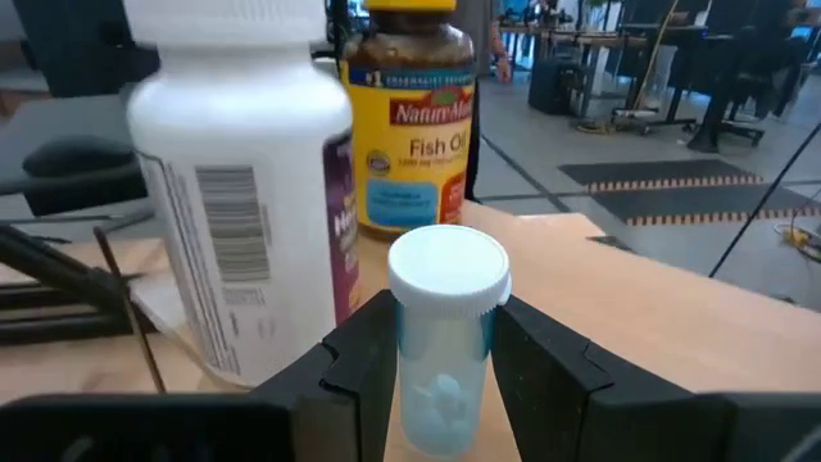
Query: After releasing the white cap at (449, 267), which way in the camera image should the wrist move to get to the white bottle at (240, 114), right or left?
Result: Left.
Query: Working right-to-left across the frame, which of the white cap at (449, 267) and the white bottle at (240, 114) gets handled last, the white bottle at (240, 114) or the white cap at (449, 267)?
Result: The white bottle.
